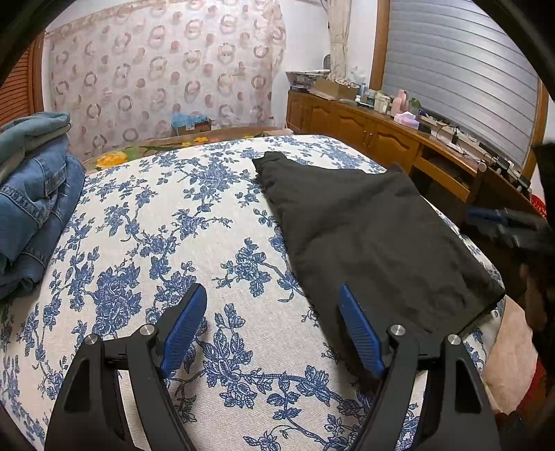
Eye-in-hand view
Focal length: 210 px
Q1. What's the camera depth reading for the point at [294, 333]? A rough figure will do.
A1. About 127 millimetres

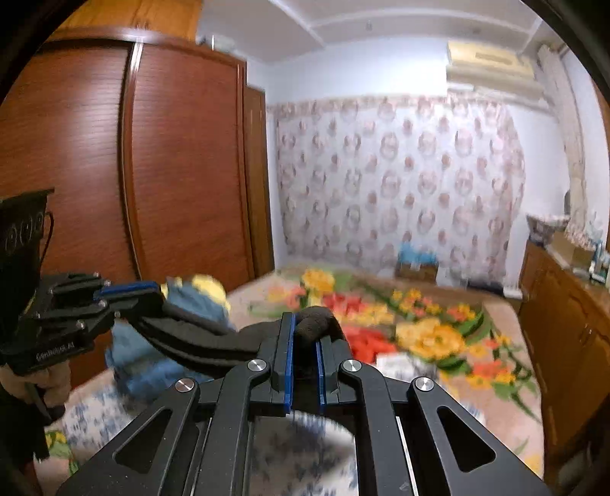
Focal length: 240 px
Q2. What's the camera depth reading for the point at [320, 321]? A rough figure will do.
A2. About 109 millimetres

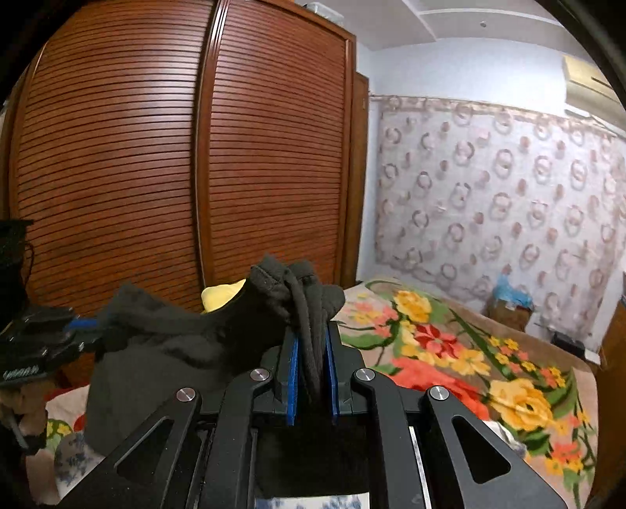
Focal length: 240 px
Q3. What's the camera depth reading for the point at [427, 81]? A rough figure will do.
A3. About 1347 millimetres

